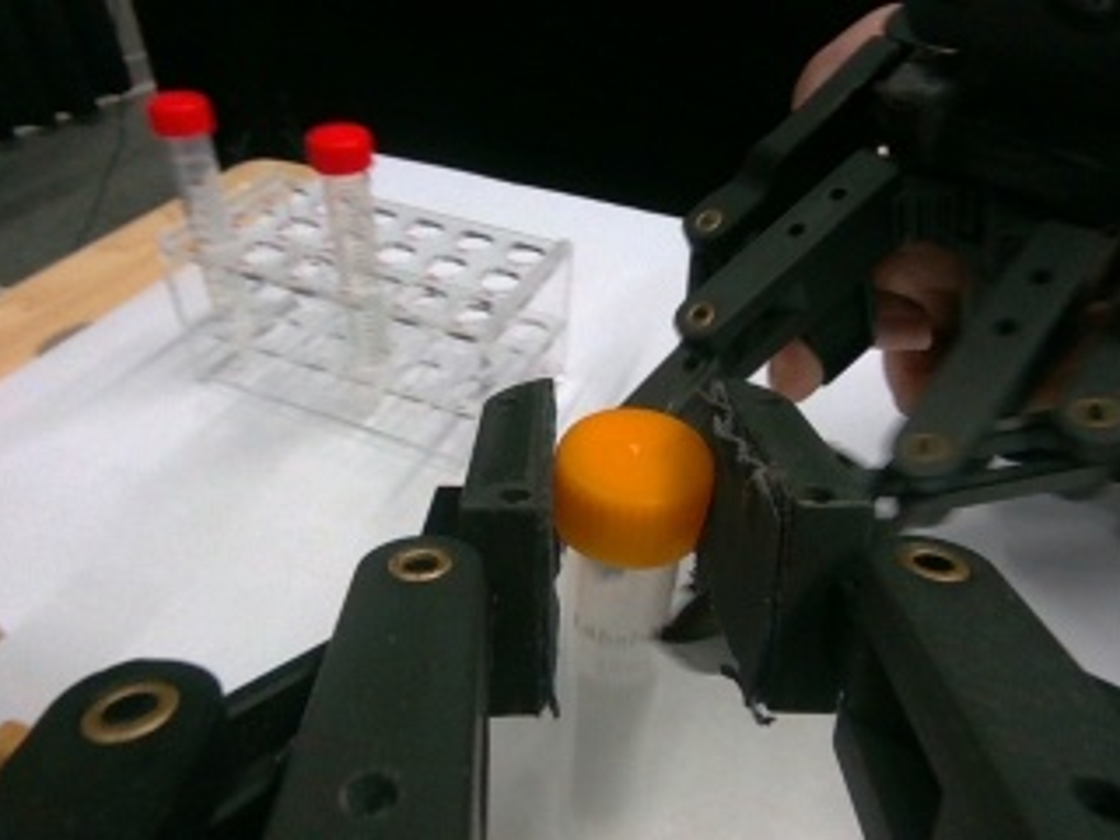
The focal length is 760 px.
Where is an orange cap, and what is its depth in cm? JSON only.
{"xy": [631, 481], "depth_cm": 10.0}
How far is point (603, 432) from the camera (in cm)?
10.7
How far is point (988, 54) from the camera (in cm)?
13.0
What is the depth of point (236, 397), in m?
0.35
